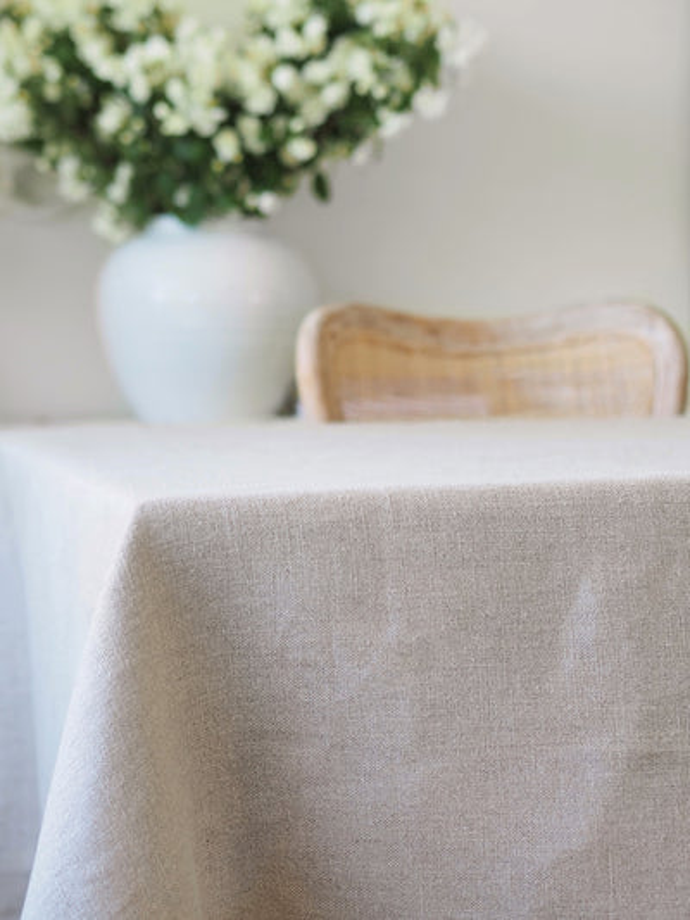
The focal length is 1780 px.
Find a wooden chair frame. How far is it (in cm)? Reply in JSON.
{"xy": [483, 344], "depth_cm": 221.1}
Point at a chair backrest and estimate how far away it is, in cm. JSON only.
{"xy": [490, 363], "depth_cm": 220.8}
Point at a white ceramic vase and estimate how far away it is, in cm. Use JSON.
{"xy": [202, 320], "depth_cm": 207.7}
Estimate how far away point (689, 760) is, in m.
1.17
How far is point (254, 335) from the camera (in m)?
2.10
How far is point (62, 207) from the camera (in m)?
2.32
